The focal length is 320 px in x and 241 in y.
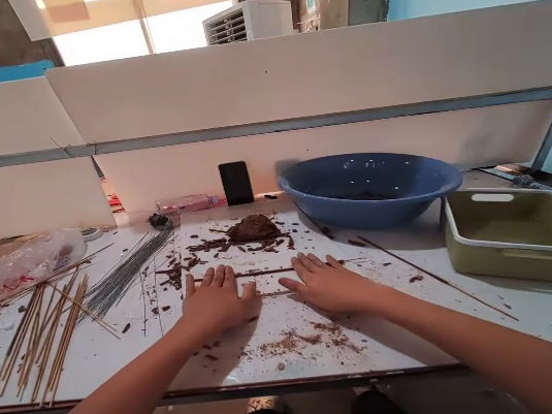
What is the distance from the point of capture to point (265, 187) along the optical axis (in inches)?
47.00

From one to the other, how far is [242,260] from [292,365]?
29.1cm

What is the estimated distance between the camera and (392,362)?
399 millimetres

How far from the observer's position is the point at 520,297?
528mm

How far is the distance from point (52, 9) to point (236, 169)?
14.546ft

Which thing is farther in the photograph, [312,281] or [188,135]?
[188,135]

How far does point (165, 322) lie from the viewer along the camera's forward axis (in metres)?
0.486

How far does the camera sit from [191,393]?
13.80 inches

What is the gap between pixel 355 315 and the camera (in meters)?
0.475

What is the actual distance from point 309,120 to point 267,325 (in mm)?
638

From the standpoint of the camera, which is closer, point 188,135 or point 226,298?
point 226,298

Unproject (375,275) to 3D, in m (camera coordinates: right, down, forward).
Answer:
(0.172, 0.161, 0.579)

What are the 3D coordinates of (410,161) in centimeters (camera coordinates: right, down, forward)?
(33.3, -15.0, 87.5)

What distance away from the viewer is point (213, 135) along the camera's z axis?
0.791 meters

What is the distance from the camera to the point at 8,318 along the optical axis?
1.700 feet

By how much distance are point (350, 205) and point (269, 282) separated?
1.010ft

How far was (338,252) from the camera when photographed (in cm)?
65.3

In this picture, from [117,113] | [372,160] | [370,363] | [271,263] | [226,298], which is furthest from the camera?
[372,160]

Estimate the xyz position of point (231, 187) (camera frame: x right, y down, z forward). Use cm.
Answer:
(-13.5, -7.5, 93.5)

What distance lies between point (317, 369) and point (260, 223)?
415 millimetres

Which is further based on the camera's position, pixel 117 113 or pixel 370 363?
pixel 117 113

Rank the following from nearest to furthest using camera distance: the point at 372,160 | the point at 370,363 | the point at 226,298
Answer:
the point at 370,363
the point at 226,298
the point at 372,160

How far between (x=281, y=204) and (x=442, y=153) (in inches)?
21.38
